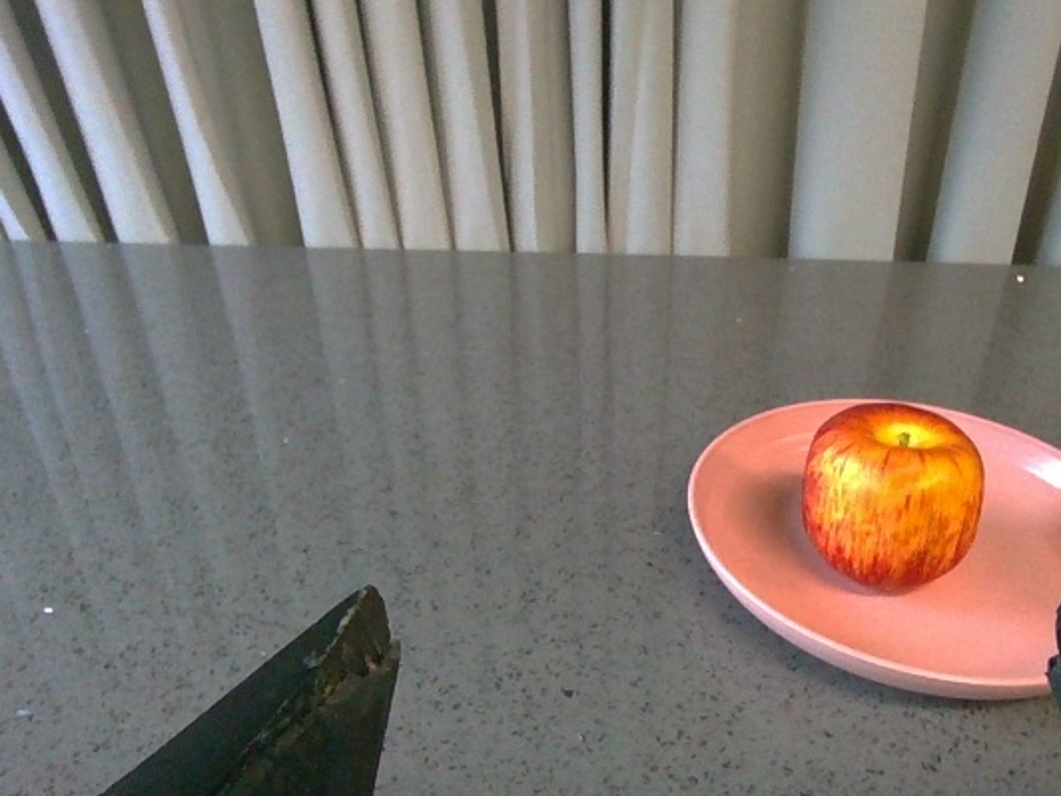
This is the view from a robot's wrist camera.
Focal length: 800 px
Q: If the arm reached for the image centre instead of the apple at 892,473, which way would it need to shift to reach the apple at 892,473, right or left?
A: right
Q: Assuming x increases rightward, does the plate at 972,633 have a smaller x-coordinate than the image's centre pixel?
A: no
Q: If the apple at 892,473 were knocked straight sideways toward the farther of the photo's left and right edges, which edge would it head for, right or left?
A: left
